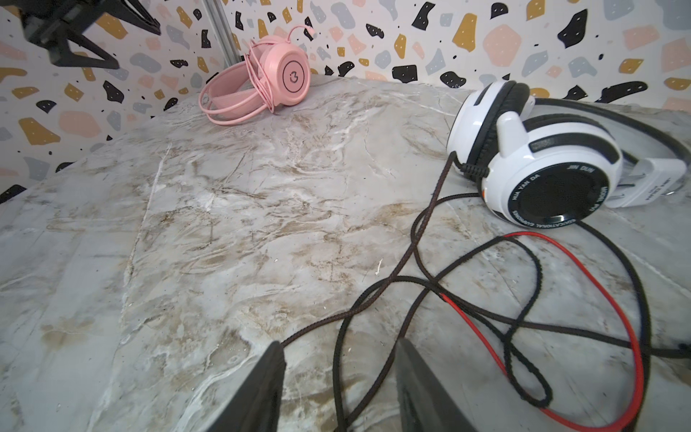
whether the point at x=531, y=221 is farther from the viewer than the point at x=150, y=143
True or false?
false
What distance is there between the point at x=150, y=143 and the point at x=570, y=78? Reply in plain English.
The estimated distance from the point at x=570, y=78 to the point at x=150, y=143 is 30.0 in.
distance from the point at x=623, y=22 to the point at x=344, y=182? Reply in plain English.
Going straight from the point at x=623, y=22 to the point at x=344, y=182 covers 17.4 in.
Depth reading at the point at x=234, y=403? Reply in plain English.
The depth of the point at x=234, y=403 is 2.6 in.
